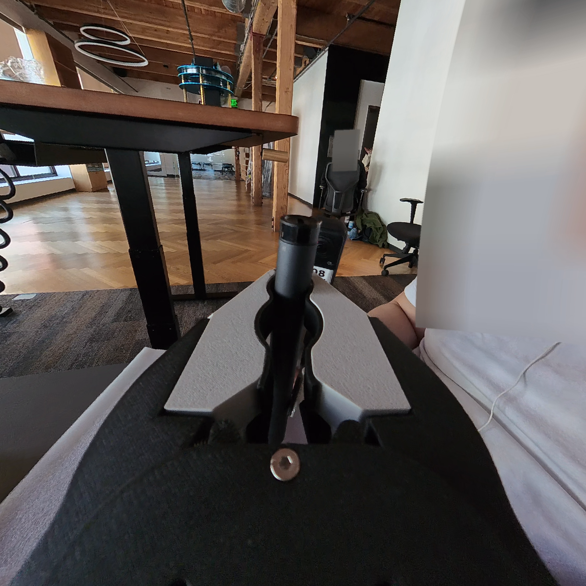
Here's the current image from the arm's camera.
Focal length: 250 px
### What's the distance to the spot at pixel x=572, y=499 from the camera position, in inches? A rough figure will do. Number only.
8

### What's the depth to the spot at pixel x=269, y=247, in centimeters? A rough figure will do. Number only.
306

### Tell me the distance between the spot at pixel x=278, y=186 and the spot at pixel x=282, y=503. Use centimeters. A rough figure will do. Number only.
375

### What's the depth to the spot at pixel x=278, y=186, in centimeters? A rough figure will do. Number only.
346

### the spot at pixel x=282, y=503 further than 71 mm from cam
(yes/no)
no

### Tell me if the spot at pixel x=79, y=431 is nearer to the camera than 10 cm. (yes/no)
no

